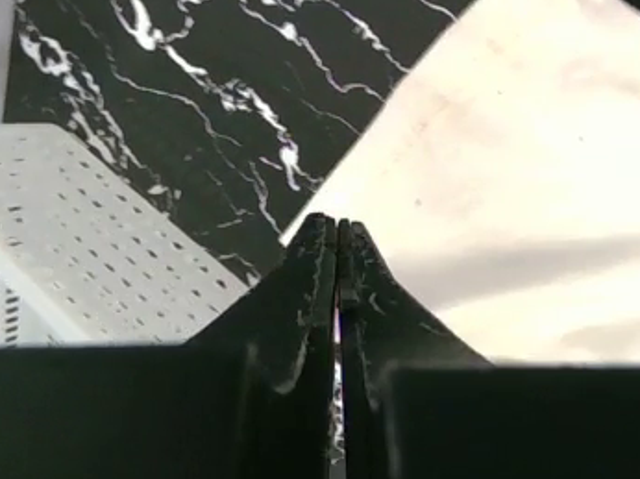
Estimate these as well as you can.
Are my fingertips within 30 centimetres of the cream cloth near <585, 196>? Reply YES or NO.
YES
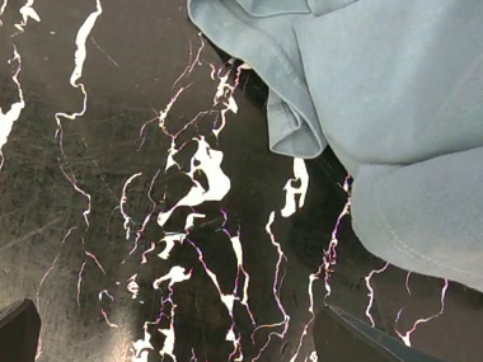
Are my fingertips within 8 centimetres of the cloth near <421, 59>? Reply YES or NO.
NO
